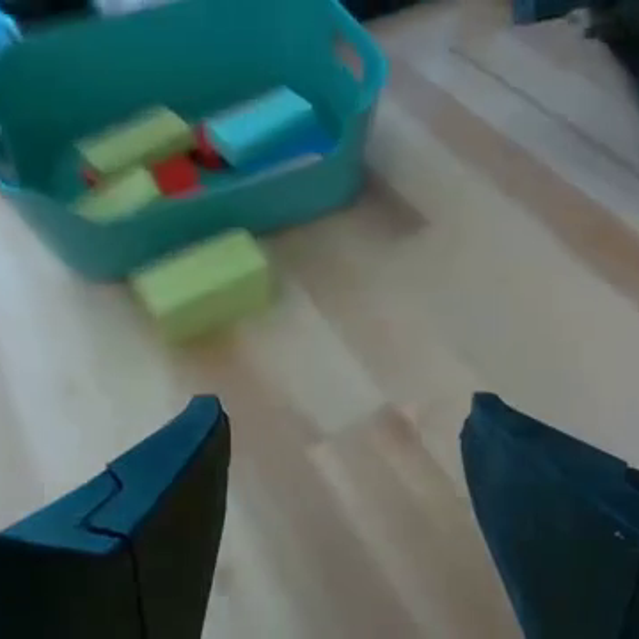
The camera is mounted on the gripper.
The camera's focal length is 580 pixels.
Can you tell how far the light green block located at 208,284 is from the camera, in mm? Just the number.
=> 284
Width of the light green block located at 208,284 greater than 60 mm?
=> No
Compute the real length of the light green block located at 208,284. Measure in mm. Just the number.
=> 63
